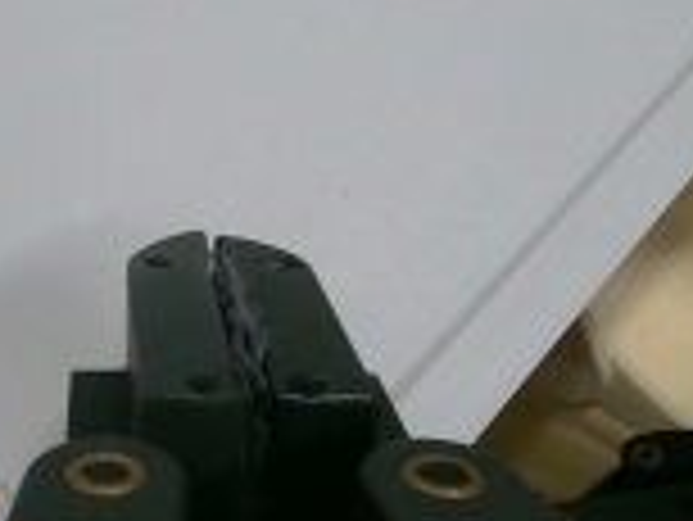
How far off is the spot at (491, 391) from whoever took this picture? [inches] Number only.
4.7
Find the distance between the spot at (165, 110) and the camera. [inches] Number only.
5.0
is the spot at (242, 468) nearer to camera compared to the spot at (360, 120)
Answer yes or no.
Yes
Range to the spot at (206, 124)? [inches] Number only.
5.0
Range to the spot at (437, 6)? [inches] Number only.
5.9
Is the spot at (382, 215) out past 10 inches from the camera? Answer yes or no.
No
